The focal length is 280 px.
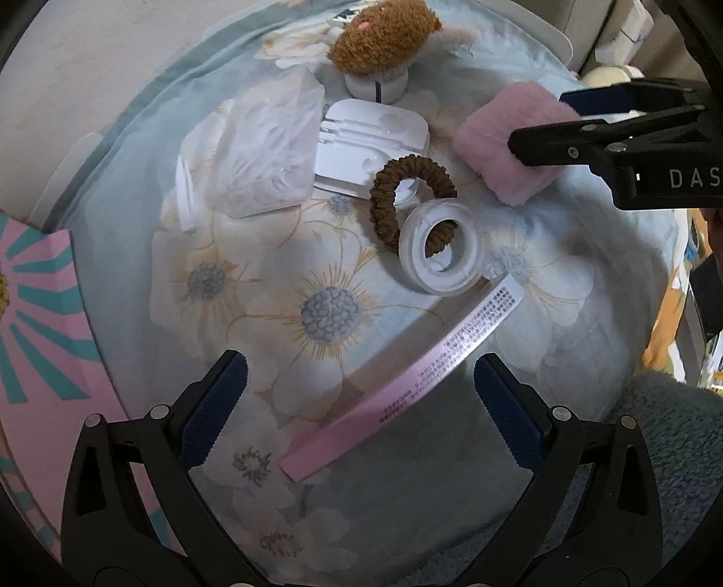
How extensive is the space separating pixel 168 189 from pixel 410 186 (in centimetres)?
12.9

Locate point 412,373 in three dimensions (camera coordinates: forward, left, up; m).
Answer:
(0.097, -0.020, -0.028)

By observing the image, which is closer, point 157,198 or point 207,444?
point 207,444

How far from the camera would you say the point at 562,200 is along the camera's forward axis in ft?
0.381

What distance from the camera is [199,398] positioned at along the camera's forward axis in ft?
0.246

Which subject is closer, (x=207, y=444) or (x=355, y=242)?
(x=207, y=444)

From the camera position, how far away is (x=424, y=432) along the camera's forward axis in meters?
0.098

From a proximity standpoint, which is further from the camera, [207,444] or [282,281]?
[282,281]

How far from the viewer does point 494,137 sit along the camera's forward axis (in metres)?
0.107

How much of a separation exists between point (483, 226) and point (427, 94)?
0.091 m

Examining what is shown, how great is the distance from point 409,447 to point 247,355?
7.5 centimetres

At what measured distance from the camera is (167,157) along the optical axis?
124 mm

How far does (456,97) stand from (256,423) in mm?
201

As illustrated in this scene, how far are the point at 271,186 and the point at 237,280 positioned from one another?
4.4 centimetres

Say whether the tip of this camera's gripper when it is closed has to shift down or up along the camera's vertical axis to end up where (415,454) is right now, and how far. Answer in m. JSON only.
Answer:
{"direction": "down", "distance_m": 0.029}

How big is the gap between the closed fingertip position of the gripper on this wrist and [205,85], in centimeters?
21.8

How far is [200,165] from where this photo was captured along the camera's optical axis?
0.399 feet

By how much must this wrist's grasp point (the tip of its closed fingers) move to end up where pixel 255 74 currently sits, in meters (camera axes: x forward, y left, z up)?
(0.003, 0.068, 0.185)

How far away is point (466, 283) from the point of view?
0.341 ft

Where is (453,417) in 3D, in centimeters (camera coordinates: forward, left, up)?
(9.9, -3.9, -4.9)

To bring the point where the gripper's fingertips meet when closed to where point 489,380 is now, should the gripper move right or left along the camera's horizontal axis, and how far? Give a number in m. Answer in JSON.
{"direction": "right", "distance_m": 0.050}

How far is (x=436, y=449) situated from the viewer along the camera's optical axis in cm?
9.7

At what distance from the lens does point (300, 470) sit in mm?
90

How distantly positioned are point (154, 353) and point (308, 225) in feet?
0.315

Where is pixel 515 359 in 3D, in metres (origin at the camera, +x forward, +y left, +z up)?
(0.103, -0.068, -0.027)
